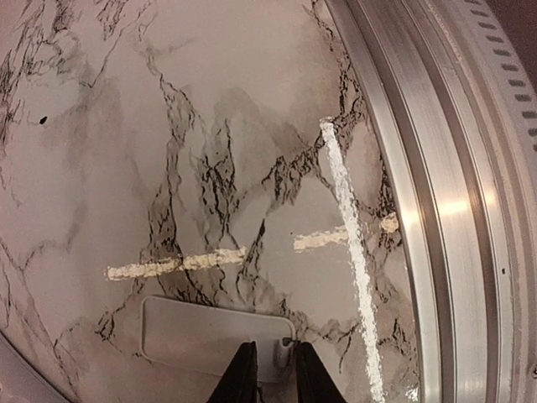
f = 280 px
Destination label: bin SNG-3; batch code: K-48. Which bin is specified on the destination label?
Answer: The destination label specifies bin SNG-3.
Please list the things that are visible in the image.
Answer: A flat pale rectangular plate, dark gripper fingers, strips of light on a patterned surface, and a curved ridged metallic track are visible.
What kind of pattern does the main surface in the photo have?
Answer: A pale marble pattern with dark veins.
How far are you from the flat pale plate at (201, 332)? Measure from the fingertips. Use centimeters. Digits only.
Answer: 3.0
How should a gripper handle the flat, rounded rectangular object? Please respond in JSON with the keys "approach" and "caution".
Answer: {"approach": "Align the fingers with an edge and grasp it gently.", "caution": "Avoid scraping the surface beneath it."}
